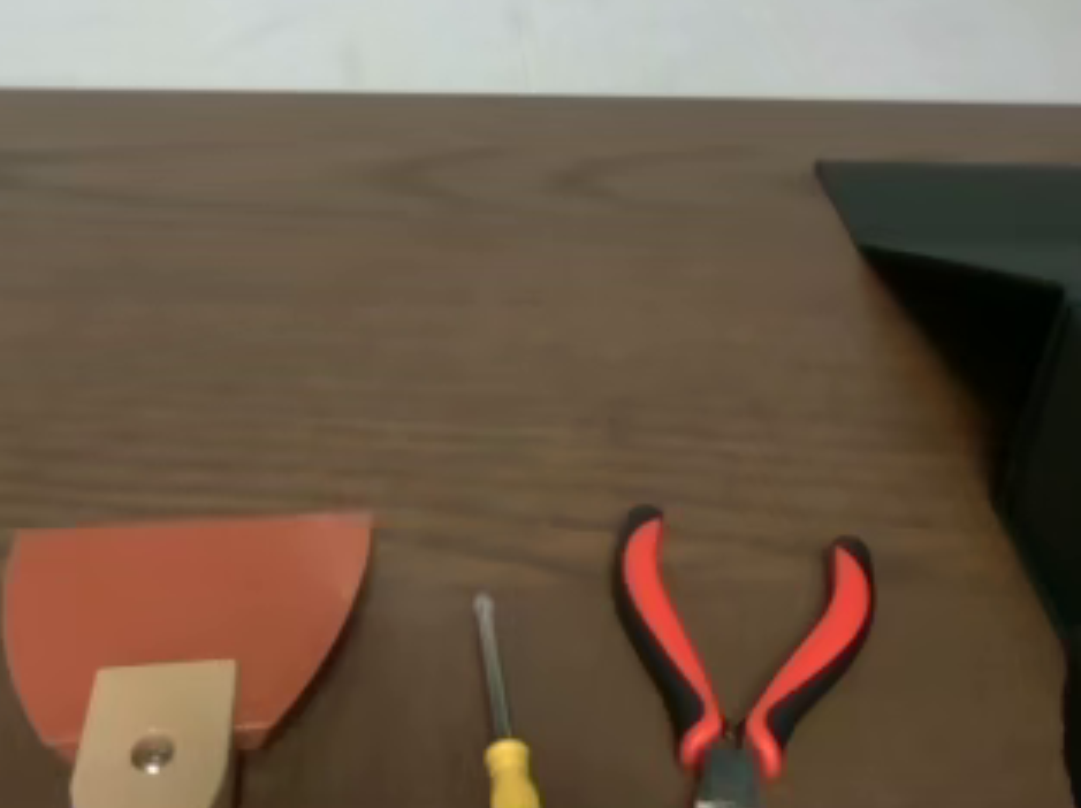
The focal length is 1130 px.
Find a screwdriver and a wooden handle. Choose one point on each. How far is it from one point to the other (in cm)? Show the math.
Screwdriver: at (512, 799), depth ≈ 25.4 cm
Wooden handle: at (153, 764), depth ≈ 25.7 cm
Offset in the image plane ≈ 8.3 cm
Depth offset = 25.7 − 25.4 = 0.3 cm
Distance = √(offset in the image plane² + depth offset²) = √(8.3² + 0.3²) = 8.3 cm
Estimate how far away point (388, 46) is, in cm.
64.8
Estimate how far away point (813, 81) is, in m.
0.66
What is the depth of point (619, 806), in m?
0.27
